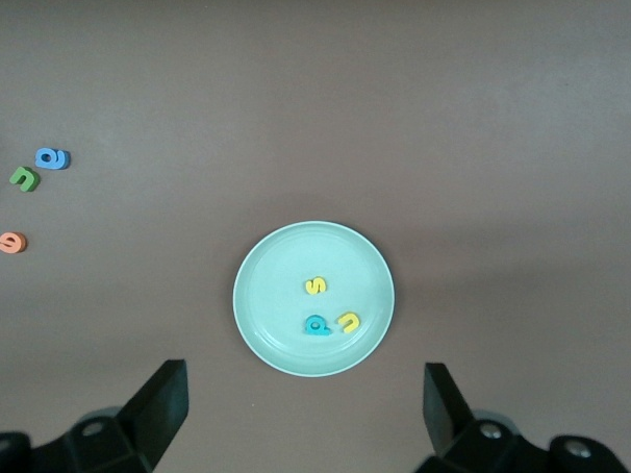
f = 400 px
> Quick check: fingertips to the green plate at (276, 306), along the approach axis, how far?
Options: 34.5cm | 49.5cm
34.5cm
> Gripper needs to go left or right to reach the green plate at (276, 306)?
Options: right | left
left
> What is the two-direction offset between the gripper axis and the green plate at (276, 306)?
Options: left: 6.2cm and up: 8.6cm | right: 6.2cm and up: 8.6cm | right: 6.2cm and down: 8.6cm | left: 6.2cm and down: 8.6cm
left: 6.2cm and down: 8.6cm
